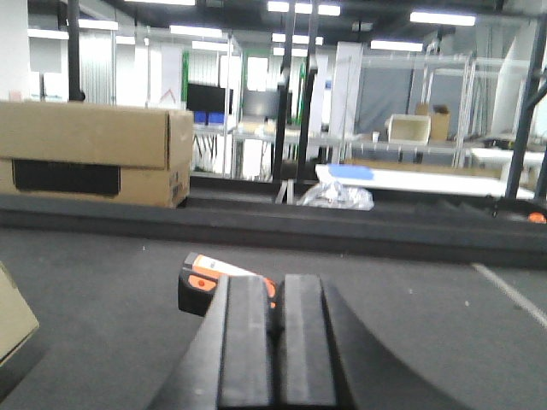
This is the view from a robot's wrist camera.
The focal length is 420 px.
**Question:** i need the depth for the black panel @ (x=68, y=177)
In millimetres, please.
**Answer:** The black panel @ (x=68, y=177) sits about 1016 millimetres away.

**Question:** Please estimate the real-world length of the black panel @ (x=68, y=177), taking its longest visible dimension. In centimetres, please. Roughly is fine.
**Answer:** I'd put the black panel @ (x=68, y=177) at 25 centimetres.

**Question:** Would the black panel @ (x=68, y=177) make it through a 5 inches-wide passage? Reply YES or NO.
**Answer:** YES

